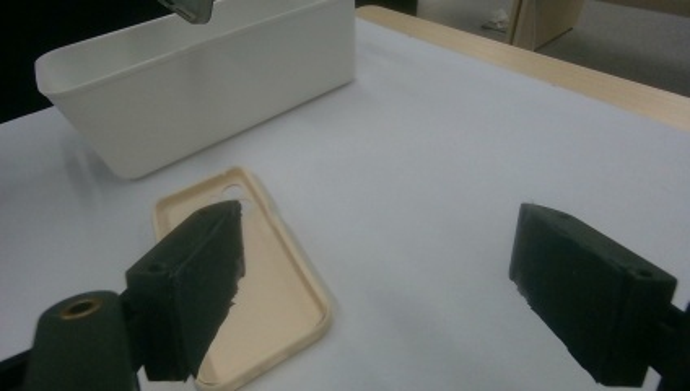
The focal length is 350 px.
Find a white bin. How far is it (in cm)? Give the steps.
Pixel: (202, 77)
Edges: (68, 121), (353, 36)
Apparent size = sqrt((353 - 68)**2 + (121 - 36)**2) = 297 px
Physical size ~ 25.6 cm
Depth = focal length * physical size / apparent size = 350 * 25.6 / 297 = 30.2 cm
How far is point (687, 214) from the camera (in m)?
0.23
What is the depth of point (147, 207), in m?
0.29
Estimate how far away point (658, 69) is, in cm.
155.1
